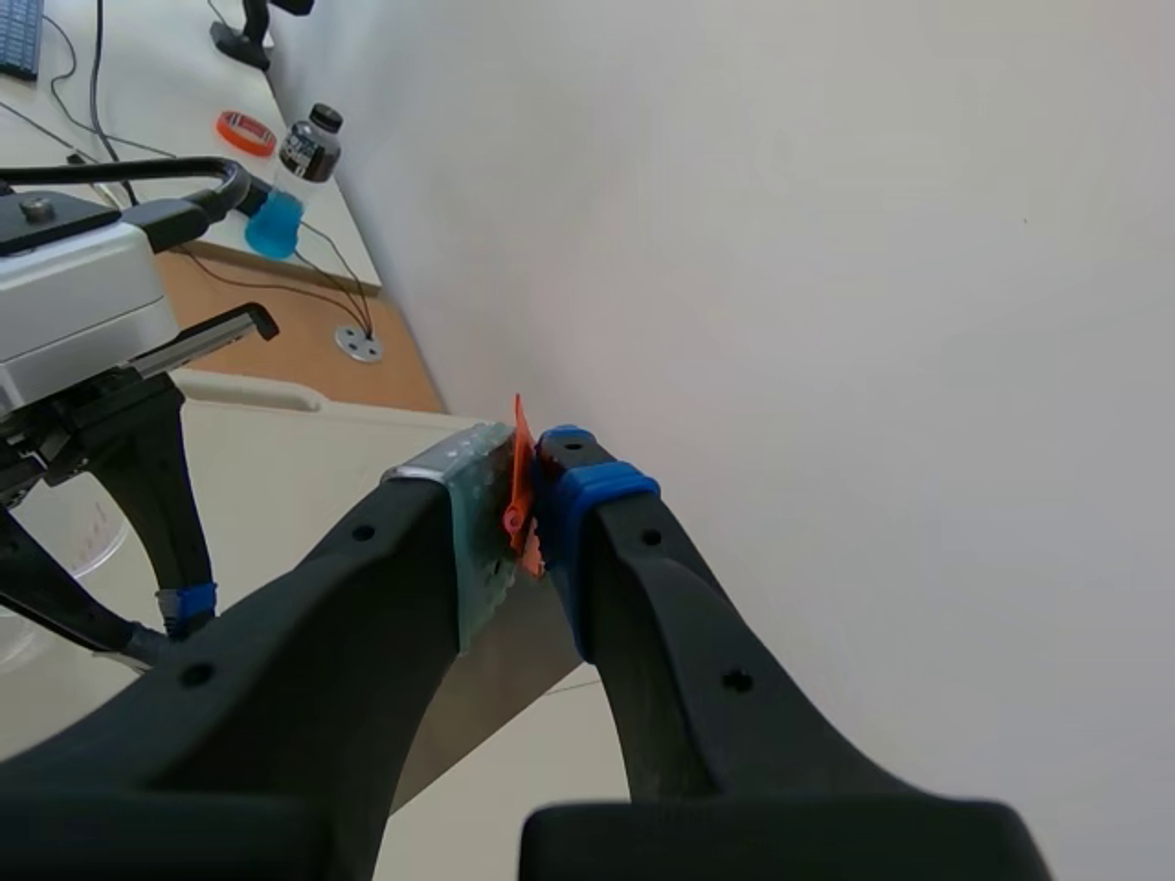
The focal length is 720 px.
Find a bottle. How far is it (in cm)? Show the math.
Position in the image: (313, 151)
Edges: (261, 254), (329, 109)
Size in the image = √((329 - 261)² + (254 - 109)²) = 160 px
True size ≈ 22.5 cm
Distance from the camera = focal length × true size / size in the image = 720 × 22.5 / 160 = 101.2 cm
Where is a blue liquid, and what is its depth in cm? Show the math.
Position in the image: (270, 234)
Edges: (267, 255), (280, 192)
Size in the image = √((280 - 267)² + (255 - 192)²) = 64 px
True size ≈ 8.9 cm
Distance from the camera = focal length × true size / size in the image = 720 × 8.9 / 64 = 100.1 cm
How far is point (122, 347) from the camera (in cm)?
14.3
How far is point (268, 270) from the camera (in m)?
0.99
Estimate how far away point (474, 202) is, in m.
1.02
